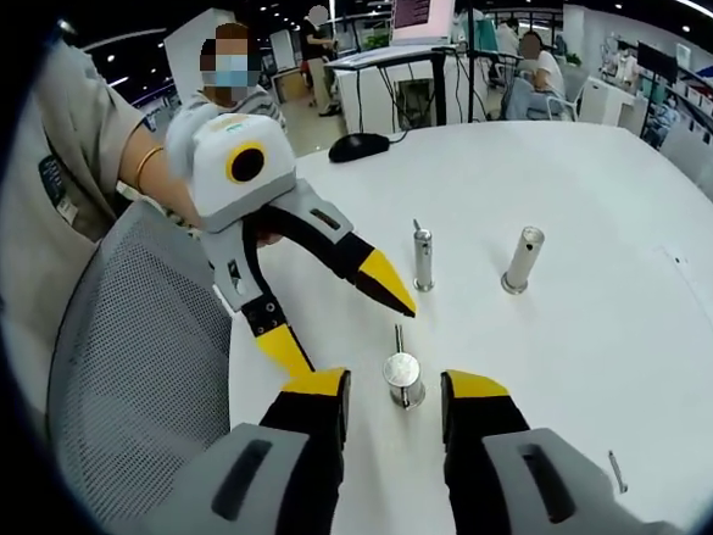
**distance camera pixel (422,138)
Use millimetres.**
443 mm

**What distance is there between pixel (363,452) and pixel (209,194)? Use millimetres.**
198 mm

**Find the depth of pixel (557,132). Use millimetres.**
406 mm

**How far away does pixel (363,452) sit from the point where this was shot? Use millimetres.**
150 mm

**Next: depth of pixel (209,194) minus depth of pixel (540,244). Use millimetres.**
-25 mm

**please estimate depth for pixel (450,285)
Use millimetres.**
225 mm

